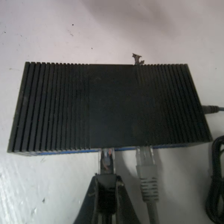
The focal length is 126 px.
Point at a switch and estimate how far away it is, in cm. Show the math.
Position in the image: (108, 106)
Endpoints: (16, 107), (202, 107)
Apparent span = 202 - 16 = 186 px
Actual span ≈ 14.7 cm
Depth = focal length * actual span / apparent span = 126 * 14.7 / 186 = 10.0 cm
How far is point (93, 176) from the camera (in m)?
0.101
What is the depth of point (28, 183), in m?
0.096
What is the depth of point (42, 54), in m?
0.137
